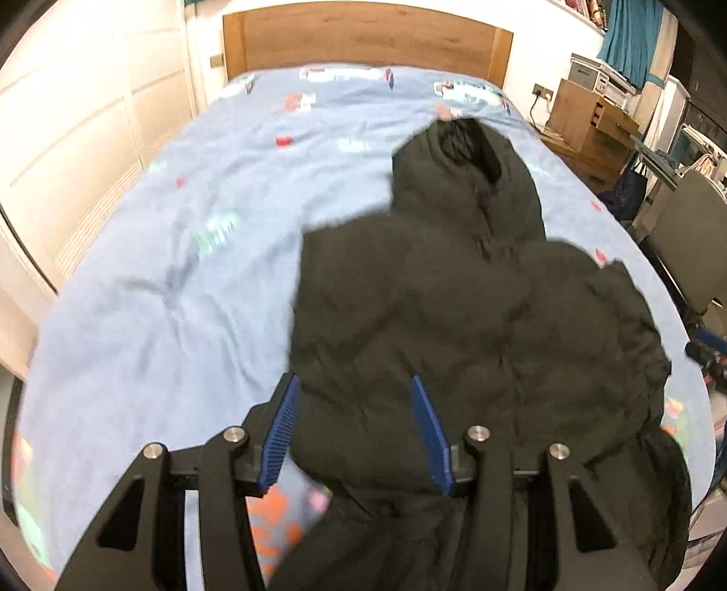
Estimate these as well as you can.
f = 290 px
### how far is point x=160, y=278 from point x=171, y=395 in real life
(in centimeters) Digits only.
16.4

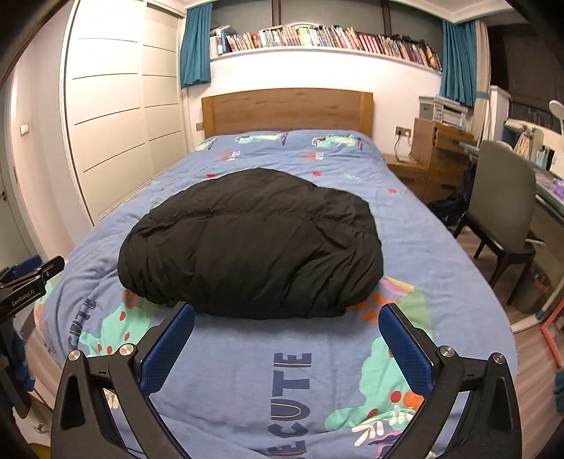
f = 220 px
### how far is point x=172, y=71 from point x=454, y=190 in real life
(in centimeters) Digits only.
284.0

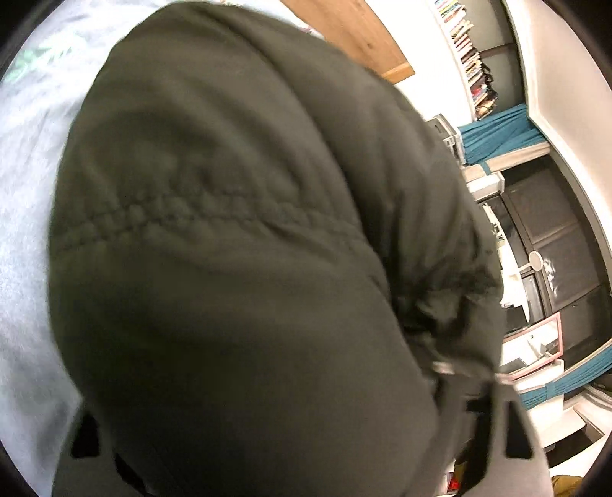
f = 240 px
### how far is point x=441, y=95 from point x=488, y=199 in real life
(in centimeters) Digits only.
118.0

